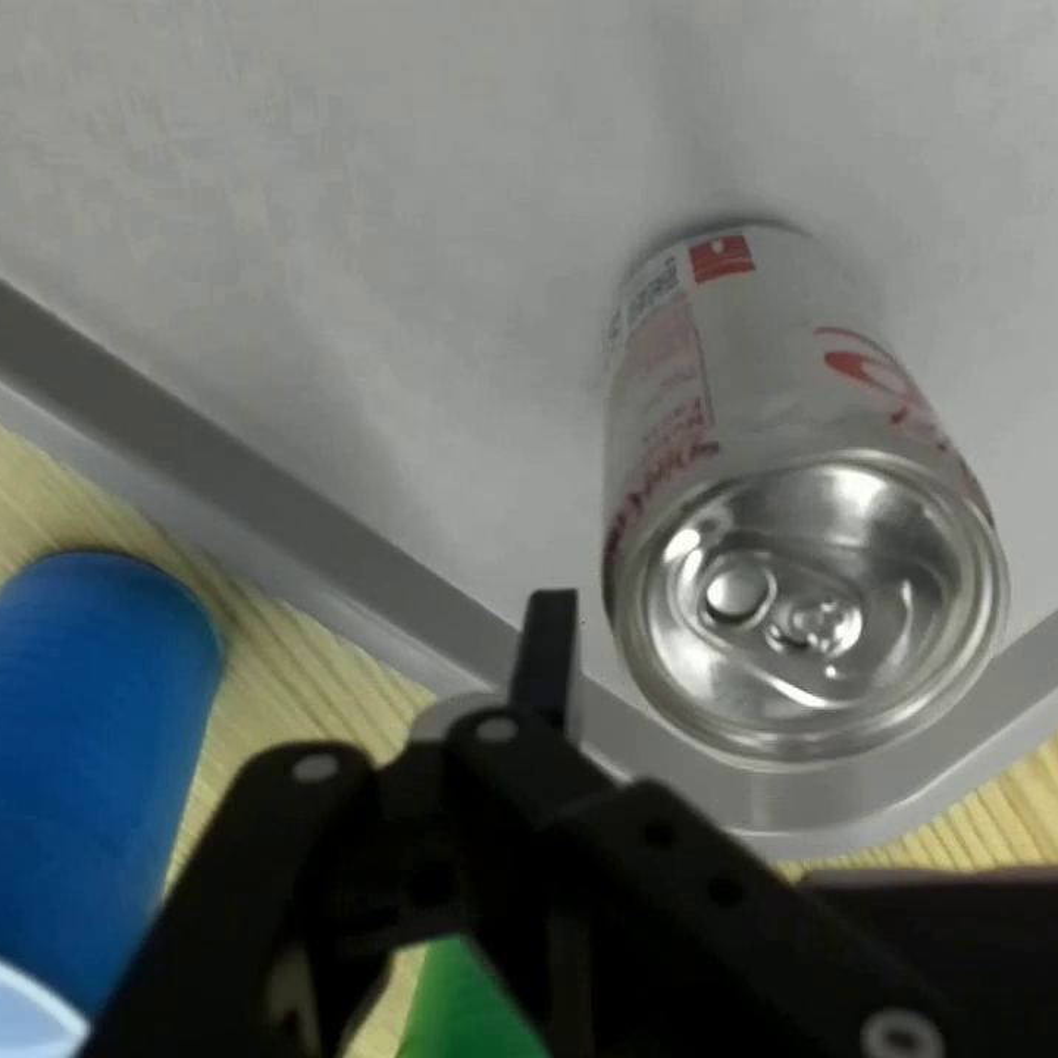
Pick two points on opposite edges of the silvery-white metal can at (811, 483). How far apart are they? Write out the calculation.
Real size ≈ 4.9 cm
Edge pixels: (604, 548), (948, 441)
Size in the image = sqrt((948 - 604)^2 + (548 - 441)^2) = 360 px
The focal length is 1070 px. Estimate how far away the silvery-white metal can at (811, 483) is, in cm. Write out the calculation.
Distance from the camera = focal length * real size / size in the image = 1070 * 4.9 / 360 = 14.6 cm
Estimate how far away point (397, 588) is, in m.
0.260
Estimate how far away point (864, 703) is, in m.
0.155
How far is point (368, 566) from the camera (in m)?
0.257
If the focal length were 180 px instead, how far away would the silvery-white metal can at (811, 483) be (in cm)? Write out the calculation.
Distance from the camera = focal length * real size / size in the image = 180 * 4.9 / 360 = 2.5 cm
